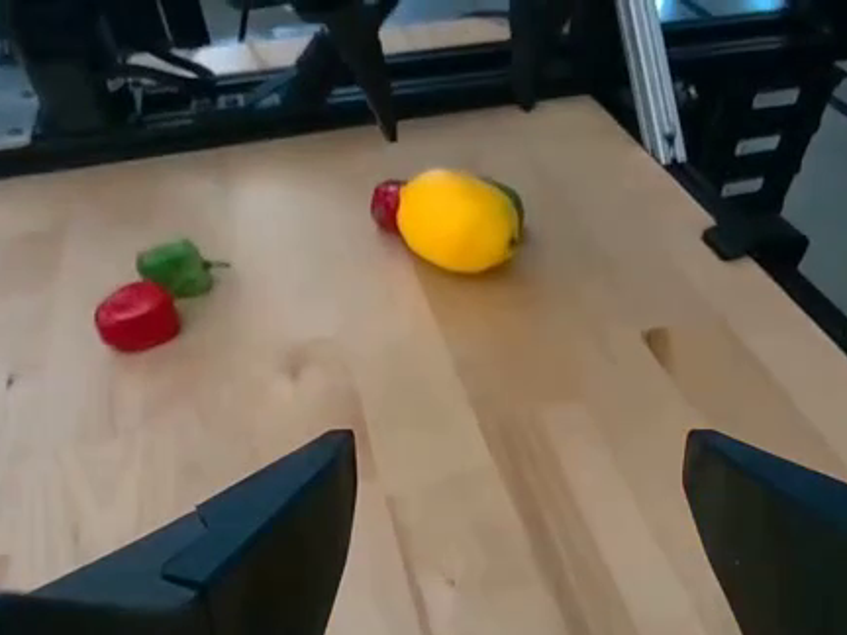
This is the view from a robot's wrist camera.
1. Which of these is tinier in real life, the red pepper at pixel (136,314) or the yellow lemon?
red pepper
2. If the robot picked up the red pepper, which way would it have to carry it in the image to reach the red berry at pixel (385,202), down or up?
up
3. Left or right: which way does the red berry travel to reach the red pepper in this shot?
left
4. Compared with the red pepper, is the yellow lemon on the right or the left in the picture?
right
